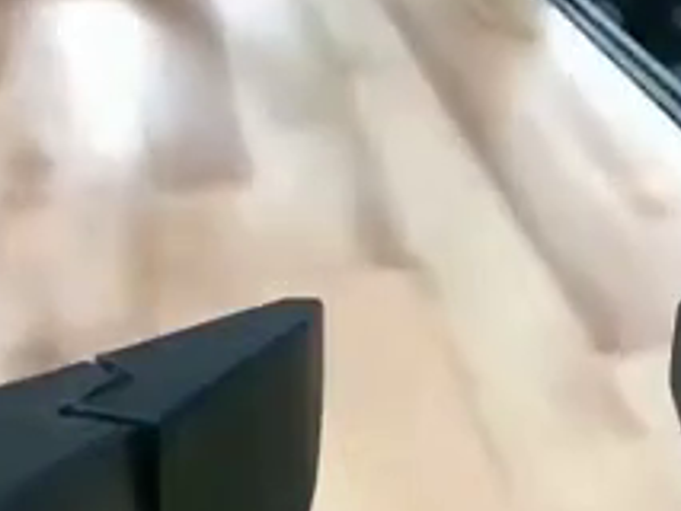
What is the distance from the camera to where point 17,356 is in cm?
31.1

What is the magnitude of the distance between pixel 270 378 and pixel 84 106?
0.385 meters

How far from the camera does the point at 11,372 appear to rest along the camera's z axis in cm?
30.4

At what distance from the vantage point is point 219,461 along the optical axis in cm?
7.7

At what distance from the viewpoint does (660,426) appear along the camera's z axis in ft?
0.933

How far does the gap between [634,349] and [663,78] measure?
21.3cm

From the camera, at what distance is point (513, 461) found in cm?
27.5

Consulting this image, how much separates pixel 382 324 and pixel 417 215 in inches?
2.60

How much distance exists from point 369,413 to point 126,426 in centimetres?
22.9

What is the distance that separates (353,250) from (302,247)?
0.018 m

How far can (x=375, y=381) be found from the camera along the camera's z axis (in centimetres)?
30.1

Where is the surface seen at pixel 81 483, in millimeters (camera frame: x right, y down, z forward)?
(-13, 12, 55)

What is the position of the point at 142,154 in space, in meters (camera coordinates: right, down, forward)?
(-0.077, -0.040, 0.415)

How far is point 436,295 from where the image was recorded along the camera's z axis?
13.19 inches

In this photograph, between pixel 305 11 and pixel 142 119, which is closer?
pixel 142 119

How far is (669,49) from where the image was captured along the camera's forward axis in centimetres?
73.5

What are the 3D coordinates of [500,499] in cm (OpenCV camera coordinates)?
(4.1, 6.1, 26.3)

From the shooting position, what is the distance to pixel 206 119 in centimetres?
44.4

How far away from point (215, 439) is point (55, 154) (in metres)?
0.358
